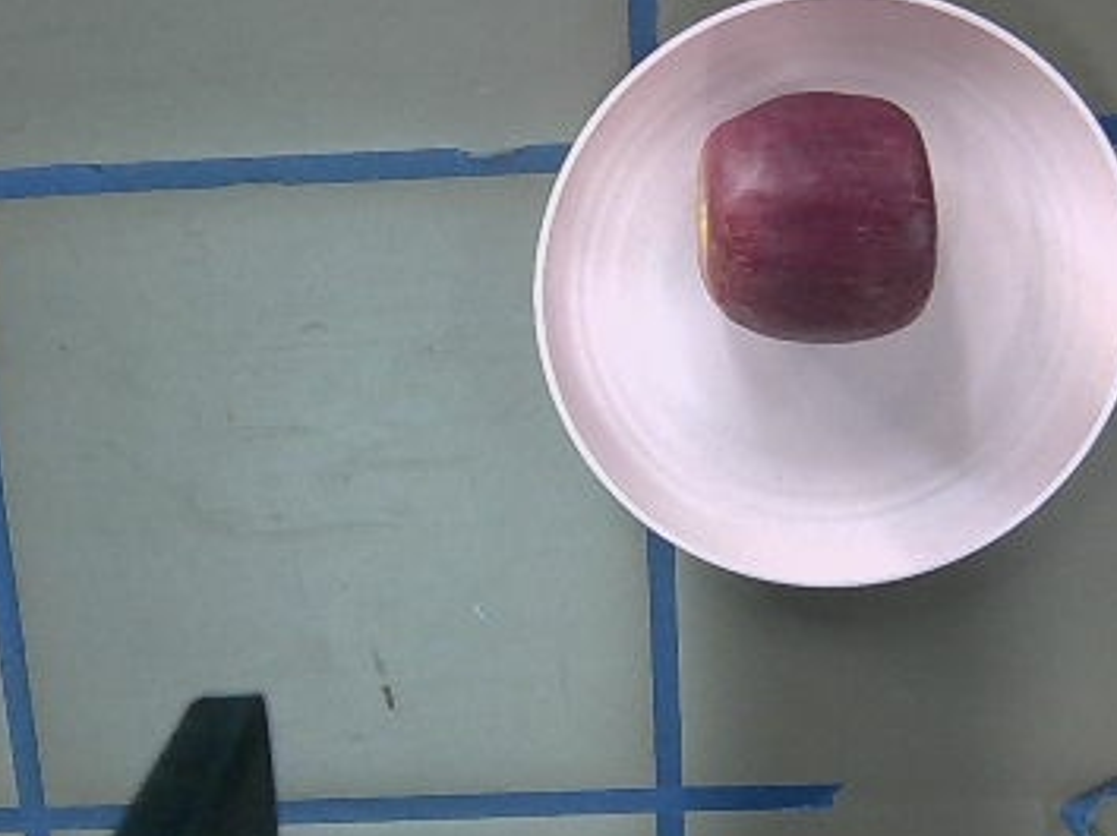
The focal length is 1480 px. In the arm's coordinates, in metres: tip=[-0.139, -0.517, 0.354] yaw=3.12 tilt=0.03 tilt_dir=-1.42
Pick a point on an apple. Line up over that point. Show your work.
Apple: at (815, 178)
Where the gripper would land: (668, 302)
Error right in the picture ≈ 0.041 m
Error up in the picture ≈ 0.045 m
Picture right, in the arm's axes = (cos(yaw), sin(yaw)) = (cos(3.12), sin(3.12)) = (-1.000, 0.022)
Picture up, in the arm's axes = (-sin(yaw), cos(yaw)) = (-0.022, -1.000)
Move = error right × picture right + error up × picture up = 0.041 × (-1.000, 0.022) + 0.045 × (-0.022, -1.000) = (-0.042, -0.044) m
New position = tip + move = (-0.139, -0.517) + (-0.042, -0.044) = (-0.181, -0.561) m
Length of the move = √((-0.042)² + (-0.044)²) = 0.061 m
Lined up before the move (within 0.02 m)? 0.061 ≥ 0.02, so no
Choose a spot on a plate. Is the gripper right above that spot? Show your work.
Plate: at (866, 462)
Where the gripper would land: (668, 302)
Error right in the picture ≈ 0.068 m
Error up in the picture ≈ -0.057 m
Picture right, in the arm's axes = (cos(yaw), sin(yaw)) = (cos(3.12), sin(3.12)) = (-1.000, 0.022)
Picture up, in the arm's axes = (-sin(yaw), cos(yaw)) = (-0.022, -1.000)
Move = error right × picture right + error up × picture up = 0.068 × (-1.000, 0.022) + (-0.057) × (-0.022, -1.000) = (-0.067, 0.058) m
New position = tip + move = (-0.139, -0.517) + (-0.067, 0.058) = (-0.206, -0.459) m
Length of the move = √((-0.067)² + 0.058²) = 0.089 m
Lined up (within 0.02 m)? 0.089 ≥ 0.02, so no
